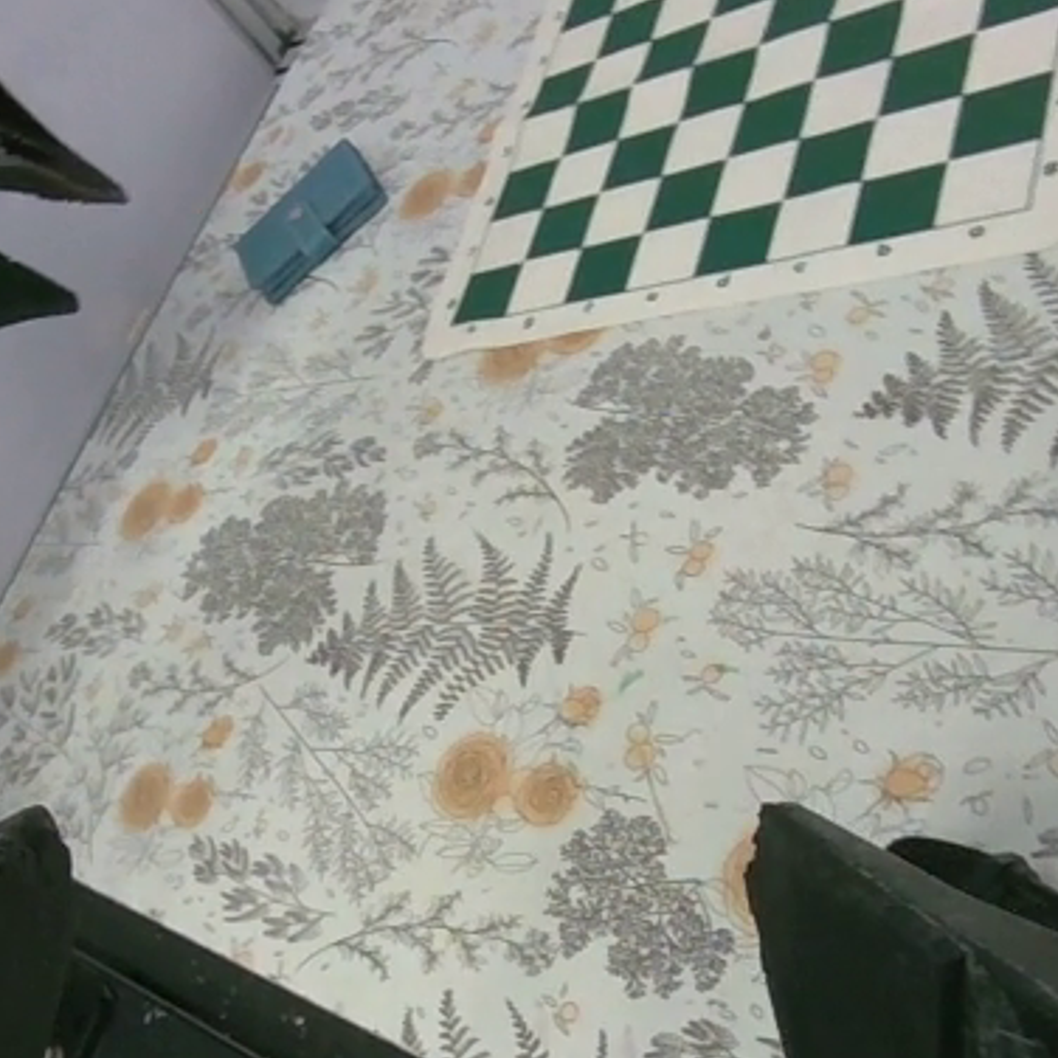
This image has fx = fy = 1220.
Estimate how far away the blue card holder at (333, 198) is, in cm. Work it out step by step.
True span ≈ 10.6 cm
Edges: (248, 281), (368, 167)
Span in the image = sqrt((368 - 248)^2 + (281 - 167)^2) = 166 px
Depth = focal length * true span / span in the image = 1220 * 10.6 / 166 = 77.9 cm
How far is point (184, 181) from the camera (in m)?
1.01
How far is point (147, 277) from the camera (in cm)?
93.1
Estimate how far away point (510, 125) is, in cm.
72.5
